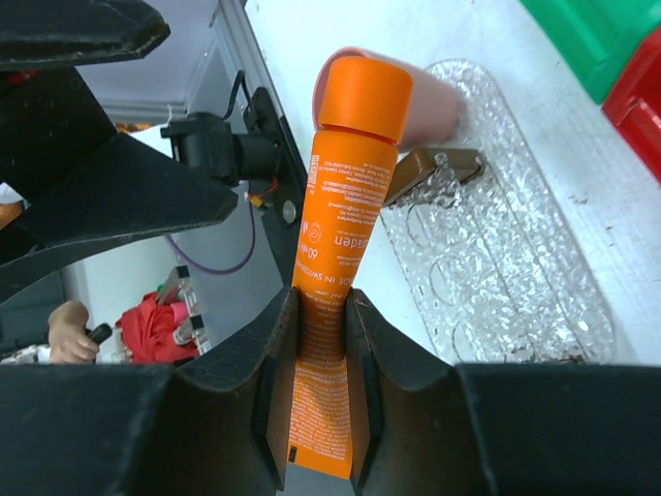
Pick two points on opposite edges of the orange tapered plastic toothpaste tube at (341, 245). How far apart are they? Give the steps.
Actual size ≈ 14.5 cm
Opposite edges: (306, 466), (371, 59)
Apparent size = √((371 − 306)² + (466 − 59)²) = 412 px
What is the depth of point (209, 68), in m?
0.711
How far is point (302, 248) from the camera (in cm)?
13.5
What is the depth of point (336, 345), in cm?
13.9
